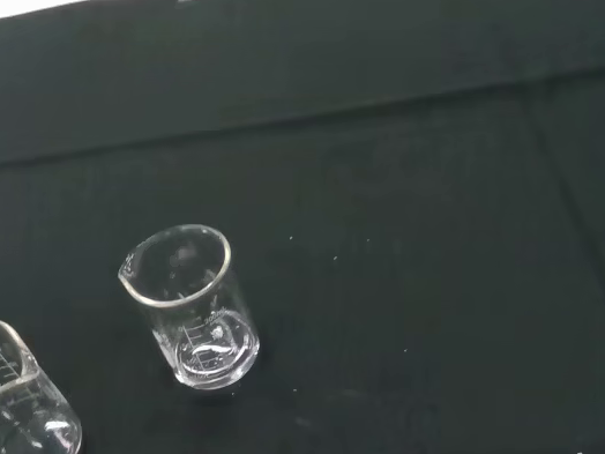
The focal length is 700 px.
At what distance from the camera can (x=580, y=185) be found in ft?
1.830

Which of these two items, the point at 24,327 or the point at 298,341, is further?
the point at 24,327

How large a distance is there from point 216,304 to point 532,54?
1.443ft

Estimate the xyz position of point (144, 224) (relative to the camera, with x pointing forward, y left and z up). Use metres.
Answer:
(0.610, 0.137, 0.002)

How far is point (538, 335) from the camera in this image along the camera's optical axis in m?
0.467

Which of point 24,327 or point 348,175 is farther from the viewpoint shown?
point 348,175

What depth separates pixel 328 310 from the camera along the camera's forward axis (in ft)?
1.673

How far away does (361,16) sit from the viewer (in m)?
0.800

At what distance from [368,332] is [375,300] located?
2.8 cm

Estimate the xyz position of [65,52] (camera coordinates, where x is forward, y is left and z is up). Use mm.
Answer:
(857, 287, 212)

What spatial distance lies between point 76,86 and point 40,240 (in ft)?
0.819

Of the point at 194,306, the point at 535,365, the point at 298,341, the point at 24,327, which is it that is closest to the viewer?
the point at 194,306

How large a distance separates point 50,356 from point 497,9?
567 millimetres

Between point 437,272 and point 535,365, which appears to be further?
point 437,272

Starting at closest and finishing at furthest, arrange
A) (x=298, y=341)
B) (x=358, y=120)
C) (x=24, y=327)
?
(x=298, y=341)
(x=24, y=327)
(x=358, y=120)

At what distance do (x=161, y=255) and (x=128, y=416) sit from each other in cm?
11.2

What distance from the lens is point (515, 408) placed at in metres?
0.433

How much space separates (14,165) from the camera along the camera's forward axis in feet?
2.310

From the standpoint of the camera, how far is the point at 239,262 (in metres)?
0.559

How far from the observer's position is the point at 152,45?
833 mm

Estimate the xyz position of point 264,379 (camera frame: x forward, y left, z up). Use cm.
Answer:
(47.7, 2.5, -10.3)

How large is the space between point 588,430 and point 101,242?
0.400 metres

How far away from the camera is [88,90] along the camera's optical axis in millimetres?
784
